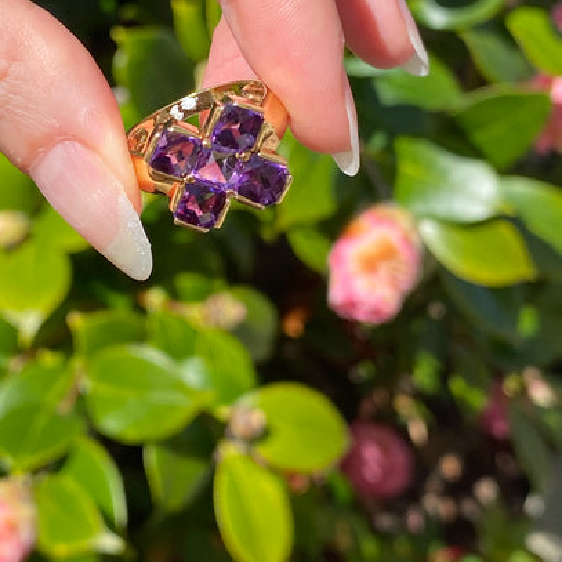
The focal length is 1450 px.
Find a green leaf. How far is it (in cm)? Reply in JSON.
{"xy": [253, 515], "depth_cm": 62.6}
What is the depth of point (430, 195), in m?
0.621
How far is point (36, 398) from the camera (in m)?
0.602
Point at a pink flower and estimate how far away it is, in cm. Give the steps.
Location: (374, 265)
Edges: (354, 318), (396, 207)
Size in the image = sqrt((396 - 354)**2 + (318 - 207)**2) = 119 px
Real size ~ 5.1 cm
Depth = focal length * real size / size in the image = 1450 * 5.1 / 119 = 62.1 cm
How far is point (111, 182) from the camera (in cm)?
43.2
